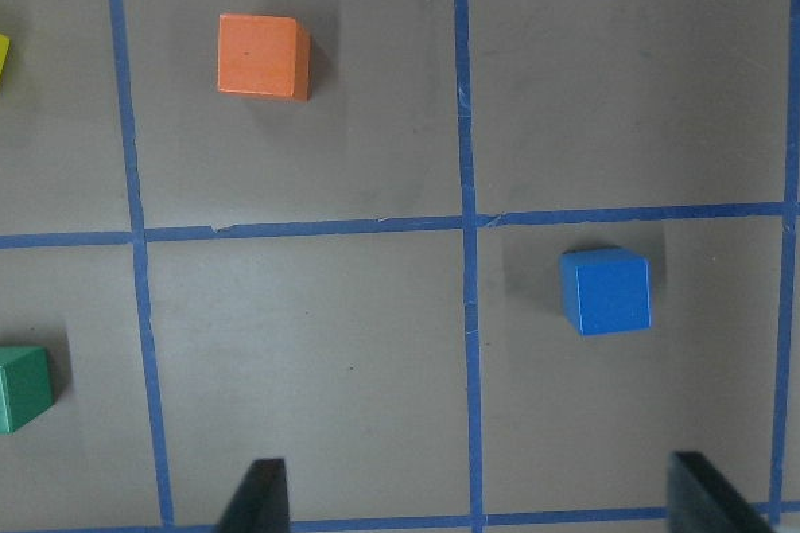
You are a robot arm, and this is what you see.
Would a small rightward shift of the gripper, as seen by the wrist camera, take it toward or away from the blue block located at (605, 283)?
toward

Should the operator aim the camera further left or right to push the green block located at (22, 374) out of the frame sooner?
right

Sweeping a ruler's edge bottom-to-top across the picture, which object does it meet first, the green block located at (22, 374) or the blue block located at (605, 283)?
the green block

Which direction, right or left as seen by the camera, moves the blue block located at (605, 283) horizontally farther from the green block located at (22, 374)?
right

